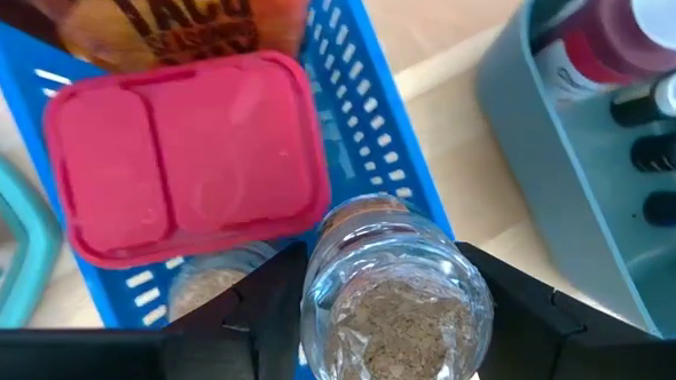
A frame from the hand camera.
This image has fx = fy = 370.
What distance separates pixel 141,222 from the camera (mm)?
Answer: 91 mm
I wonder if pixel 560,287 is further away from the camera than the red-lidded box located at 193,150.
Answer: yes
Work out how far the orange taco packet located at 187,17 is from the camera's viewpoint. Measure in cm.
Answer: 10.0 cm
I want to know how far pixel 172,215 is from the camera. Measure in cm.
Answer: 9.3 cm
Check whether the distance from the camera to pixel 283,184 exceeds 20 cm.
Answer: no
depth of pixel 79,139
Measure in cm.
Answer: 9.0 cm
